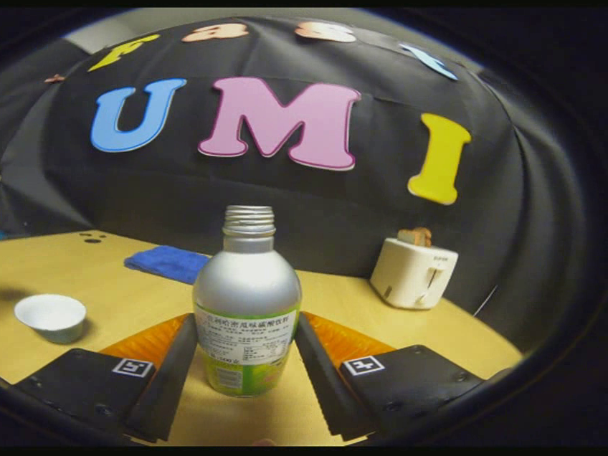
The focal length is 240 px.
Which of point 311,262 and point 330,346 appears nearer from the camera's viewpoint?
point 330,346

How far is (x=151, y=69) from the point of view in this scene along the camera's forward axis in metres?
0.367

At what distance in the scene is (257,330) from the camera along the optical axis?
0.099 meters

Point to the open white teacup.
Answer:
(50,316)

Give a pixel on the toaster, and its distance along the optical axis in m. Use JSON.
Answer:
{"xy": [414, 272], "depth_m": 0.413}

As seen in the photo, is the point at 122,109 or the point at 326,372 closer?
the point at 326,372

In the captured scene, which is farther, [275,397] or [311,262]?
[311,262]

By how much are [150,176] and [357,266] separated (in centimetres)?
61.6

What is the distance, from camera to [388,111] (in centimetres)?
48.5

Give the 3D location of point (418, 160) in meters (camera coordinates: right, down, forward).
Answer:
(0.310, -0.194, 0.520)

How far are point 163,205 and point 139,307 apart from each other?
1.187ft

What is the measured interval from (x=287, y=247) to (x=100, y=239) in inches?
20.80

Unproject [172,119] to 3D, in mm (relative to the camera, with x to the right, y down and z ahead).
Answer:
(-304, -315, 434)

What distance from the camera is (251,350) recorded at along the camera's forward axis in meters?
0.102

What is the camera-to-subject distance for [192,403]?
4.46 inches

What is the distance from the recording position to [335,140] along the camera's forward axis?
496mm

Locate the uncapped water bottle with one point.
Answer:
(246,306)

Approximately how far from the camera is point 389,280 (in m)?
0.493

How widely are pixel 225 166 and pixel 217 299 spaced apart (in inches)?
18.40

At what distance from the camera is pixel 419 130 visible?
1.638ft
